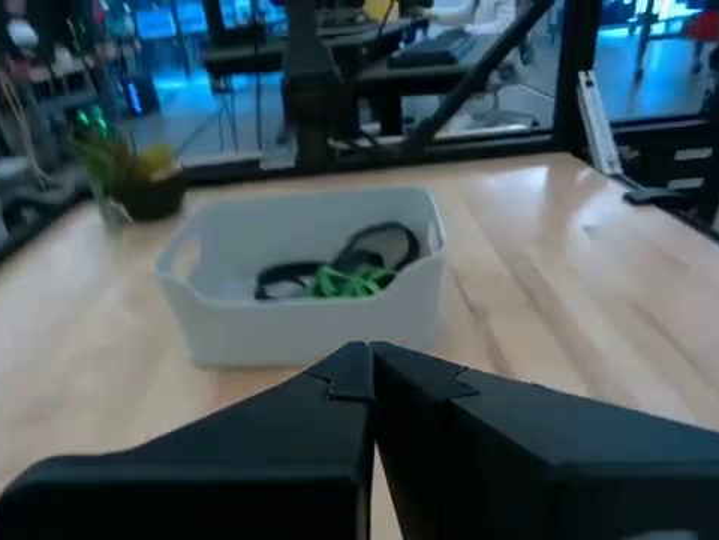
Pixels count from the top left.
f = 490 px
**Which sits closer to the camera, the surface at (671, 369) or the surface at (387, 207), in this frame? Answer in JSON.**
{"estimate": "surface at (671, 369)"}

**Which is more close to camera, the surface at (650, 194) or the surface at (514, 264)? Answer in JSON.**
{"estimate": "surface at (514, 264)"}

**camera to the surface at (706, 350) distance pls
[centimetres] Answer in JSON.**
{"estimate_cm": 32.9}

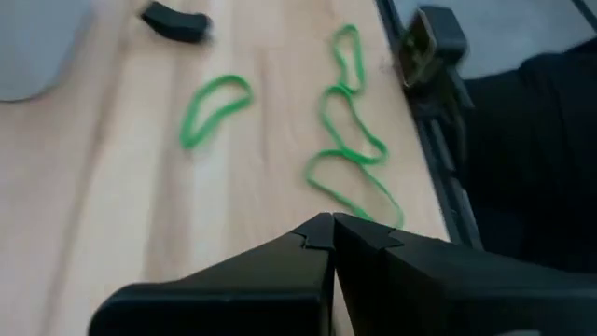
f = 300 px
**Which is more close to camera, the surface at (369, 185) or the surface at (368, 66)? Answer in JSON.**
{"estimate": "surface at (369, 185)"}

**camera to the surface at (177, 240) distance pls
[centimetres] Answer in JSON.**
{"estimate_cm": 17.8}

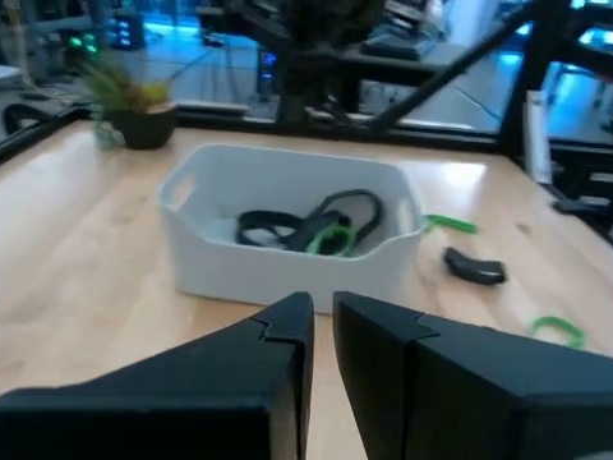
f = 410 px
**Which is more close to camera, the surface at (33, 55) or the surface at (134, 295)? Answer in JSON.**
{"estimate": "surface at (134, 295)"}

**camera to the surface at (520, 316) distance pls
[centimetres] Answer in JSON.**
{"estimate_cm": 34.7}

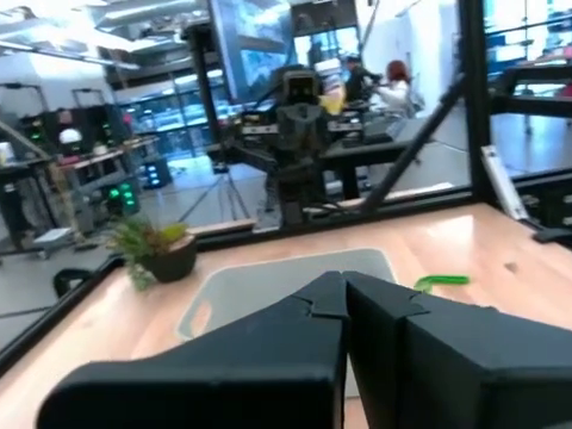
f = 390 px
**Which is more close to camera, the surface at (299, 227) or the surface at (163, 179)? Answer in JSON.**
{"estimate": "surface at (299, 227)"}

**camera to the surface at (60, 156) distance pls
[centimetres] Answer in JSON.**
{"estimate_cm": 389.9}

